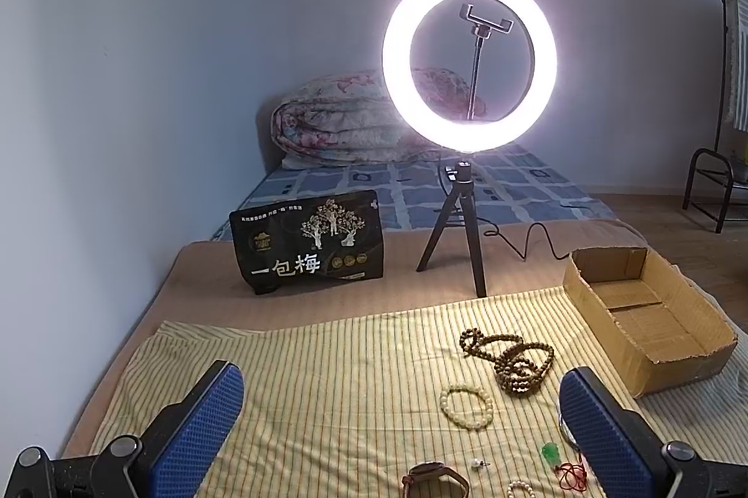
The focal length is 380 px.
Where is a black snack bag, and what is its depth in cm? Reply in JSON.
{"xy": [308, 242], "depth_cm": 58.0}
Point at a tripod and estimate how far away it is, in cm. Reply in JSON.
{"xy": [465, 194], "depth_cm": 55.8}
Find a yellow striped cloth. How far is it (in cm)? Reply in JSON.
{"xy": [303, 425], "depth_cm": 37.0}
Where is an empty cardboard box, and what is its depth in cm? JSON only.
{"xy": [651, 319], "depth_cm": 47.5}
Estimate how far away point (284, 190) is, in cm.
111.3
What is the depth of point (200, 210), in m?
0.791
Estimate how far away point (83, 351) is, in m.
0.382
